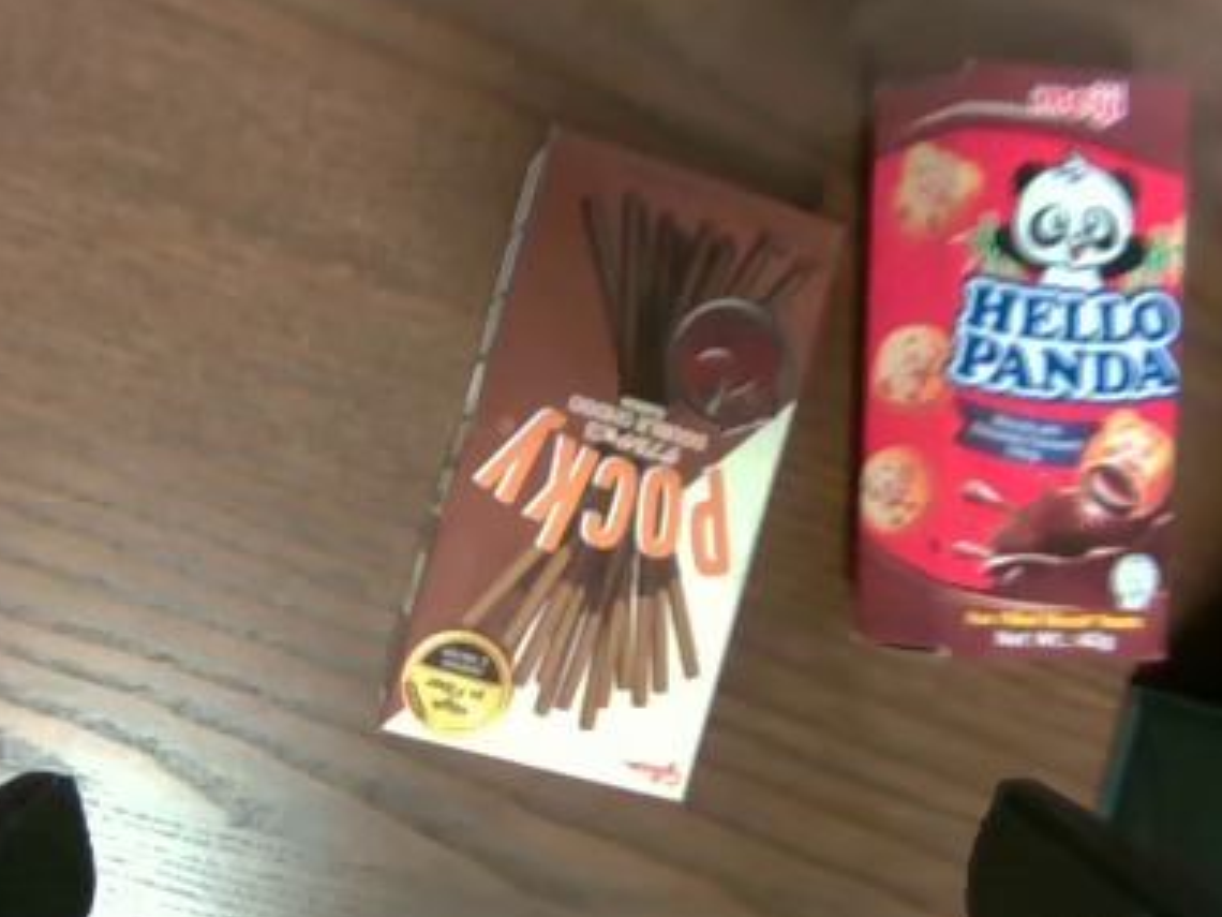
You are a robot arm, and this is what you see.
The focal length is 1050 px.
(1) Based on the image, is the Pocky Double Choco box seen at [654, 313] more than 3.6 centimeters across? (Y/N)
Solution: Y
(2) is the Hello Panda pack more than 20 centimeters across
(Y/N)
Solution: N
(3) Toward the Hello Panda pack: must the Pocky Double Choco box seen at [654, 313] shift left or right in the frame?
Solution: Right
